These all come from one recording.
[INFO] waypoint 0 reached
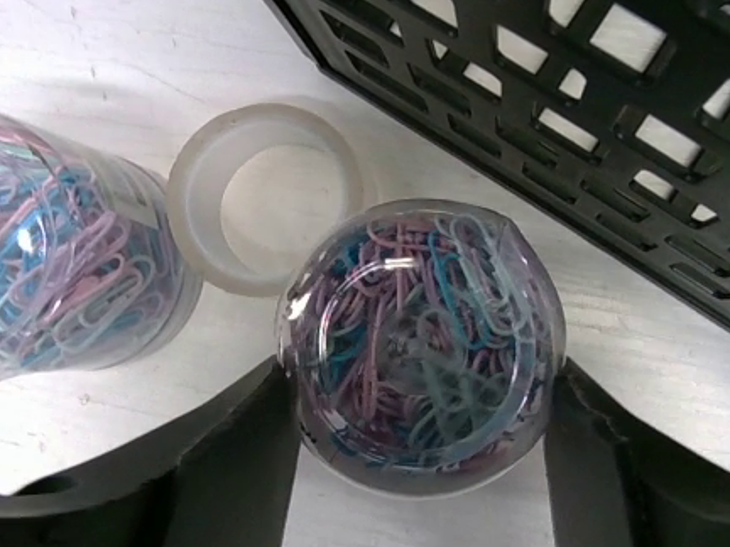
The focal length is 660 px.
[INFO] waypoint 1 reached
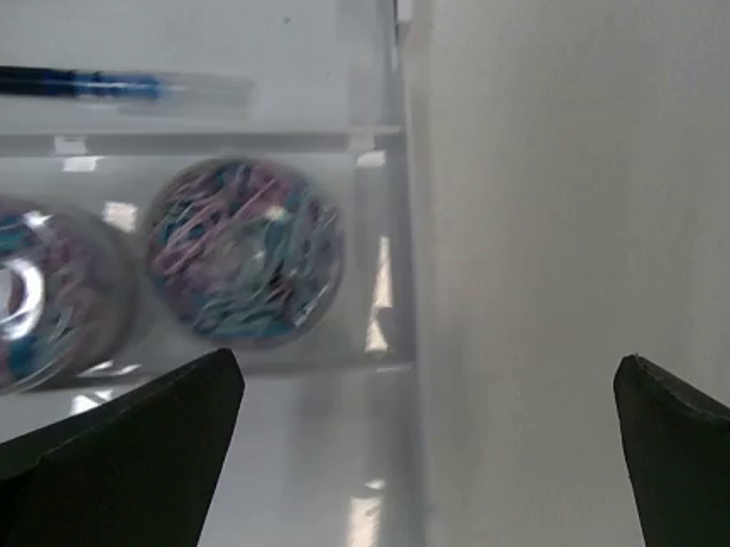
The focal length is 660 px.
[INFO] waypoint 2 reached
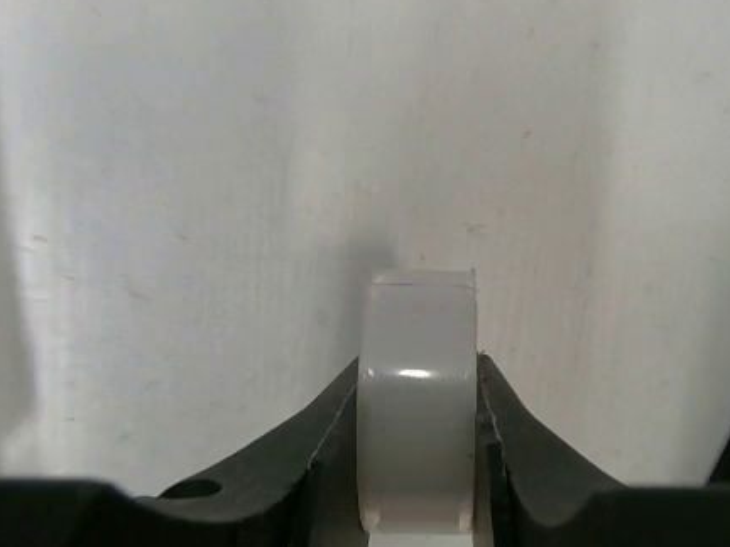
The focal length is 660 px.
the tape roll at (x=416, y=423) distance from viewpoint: 115mm
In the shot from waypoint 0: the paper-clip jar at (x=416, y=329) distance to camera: 129mm
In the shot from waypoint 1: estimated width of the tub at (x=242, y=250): 58mm
